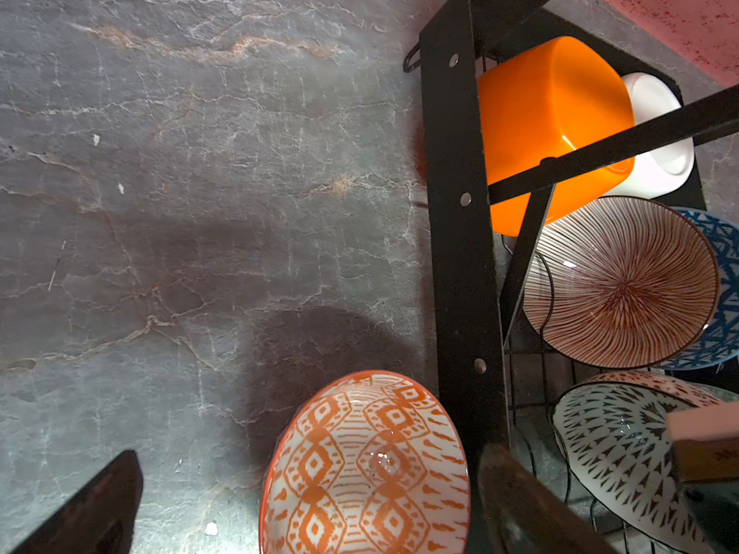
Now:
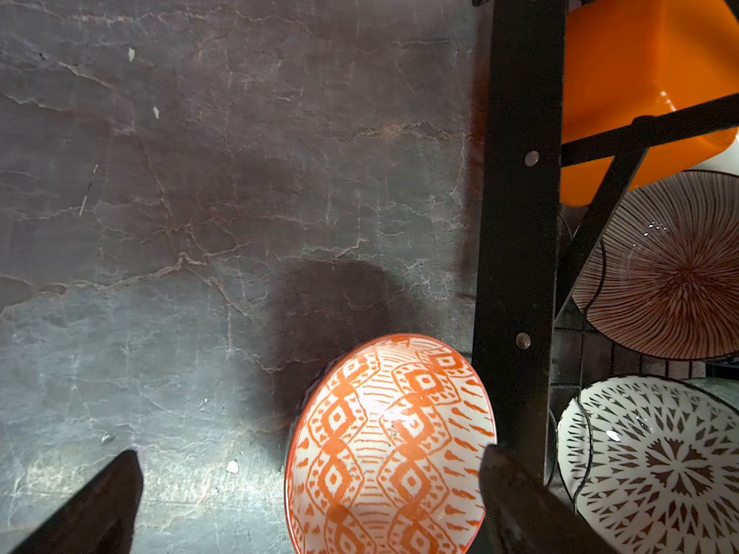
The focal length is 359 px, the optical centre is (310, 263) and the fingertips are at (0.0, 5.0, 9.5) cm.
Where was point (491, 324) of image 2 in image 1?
[451, 353]
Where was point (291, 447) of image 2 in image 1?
[266, 499]
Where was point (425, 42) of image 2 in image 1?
[365, 105]
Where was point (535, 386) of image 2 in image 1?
[495, 409]
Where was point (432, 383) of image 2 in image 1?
[402, 417]
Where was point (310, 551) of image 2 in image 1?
out of view
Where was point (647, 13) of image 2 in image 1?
[541, 73]
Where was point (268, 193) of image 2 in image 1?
[231, 252]
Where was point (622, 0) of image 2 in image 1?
[521, 63]
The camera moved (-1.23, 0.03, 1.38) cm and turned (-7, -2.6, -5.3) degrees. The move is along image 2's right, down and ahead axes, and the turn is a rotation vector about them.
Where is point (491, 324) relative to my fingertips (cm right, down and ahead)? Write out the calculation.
Match in image 1: (451, 353)
Lens distortion: small
Without the rotation = (451, 353) rotated by (7, 2.6, 5.3) degrees = (459, 322)
Parallax in x = 459 - 491 = -32 px
Pixels from centre = 459 - 310 = 149 px
Depth = (focal length * move right - pixels from centre * move ahead) / parallax = (359 * (-1.23) - 149 * 1.38) / (-32) = (-441.57 - 205.62) / (-32) = -647.19 / (-32) = 20.2 cm
Right of the camera ≈ 10.2 cm
Down from the camera ≈ 3.2 cm
Offset = (right, down, depth) - fingertips = (10.2, 3.2, 20.2) - (0.0, 5.0, 9.5) = (10.2, -1.8, 10.7) cm
Would closing now pinch that exact spot? no
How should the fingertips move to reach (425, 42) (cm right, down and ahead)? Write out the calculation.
Match in image 1: (365, 105)
Lens distortion: small, but non-square pixels can throw off triangulation
Depth by eye ≈ 24.9 cm
Right of the camera ≈ 8.0 cm
Down from the camera ≈ -14.4 cm
Offset = (right, down, depth) - fingertips = (8.0, -14.4, 24.9) - (0.0, 5.0, 9.5) = (8.0, -19.4, 15.4) cm
Would closing now pinch that exact spot? no
